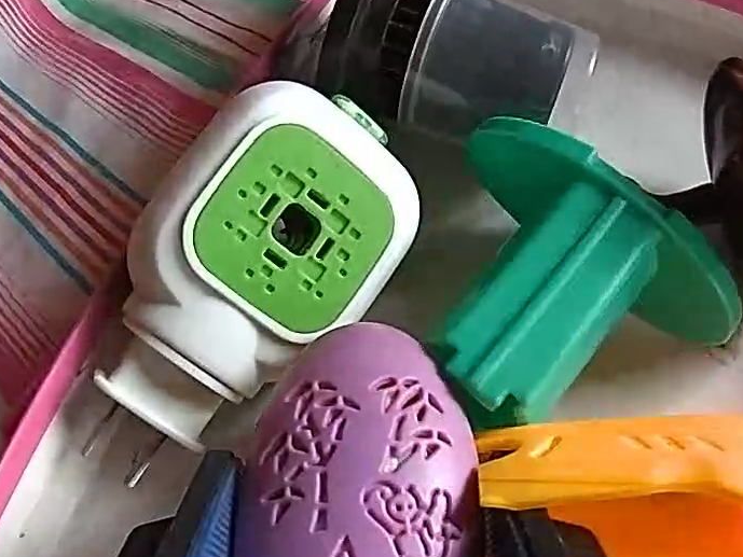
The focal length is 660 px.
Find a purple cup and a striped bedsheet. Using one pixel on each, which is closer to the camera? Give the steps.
Purple cup: pixel (360, 527), depth: about 9.8 cm
Striped bedsheet: pixel (42, 2), depth: about 25.0 cm
Compare the depths: 9.8 < 25.0
Answer: purple cup
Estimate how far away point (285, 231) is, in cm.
12.8
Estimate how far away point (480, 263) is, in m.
0.166
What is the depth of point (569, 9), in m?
0.205
